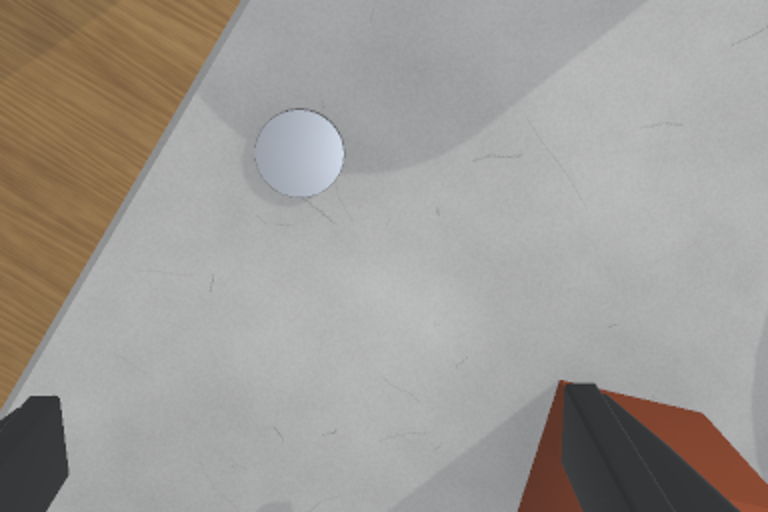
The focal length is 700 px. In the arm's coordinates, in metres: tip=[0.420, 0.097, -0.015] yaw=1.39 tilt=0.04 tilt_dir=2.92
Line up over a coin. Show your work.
Coin: pixel (299, 153)
Where the gripper would land: (323, 345)
Error right in the picture ≈ -0.003 m
Error up in the picture ≈ 0.045 m
Picture right, in the arm's axes = (cos(yaw), sin(yaw)) = (cos(1.39), sin(1.39)) = (0.180, 0.984)
Picture up, in the arm's axes = (-sin(yaw), cos(yaw)) = (-0.984, 0.180)
Move = error right × picture right + error up × picture up = -0.003 × (0.180, 0.984) + 0.045 × (-0.984, 0.180) = (-0.045, 0.005) m
Goal = tip + move = (0.420, 0.097) + (-0.045, 0.005) = (0.375, 0.102) m
Length of the move = √((-0.045)² + 0.005²) = 0.045 m
Lined up before the move (within 0.02 m)? 0.045 ≥ 0.02, so no
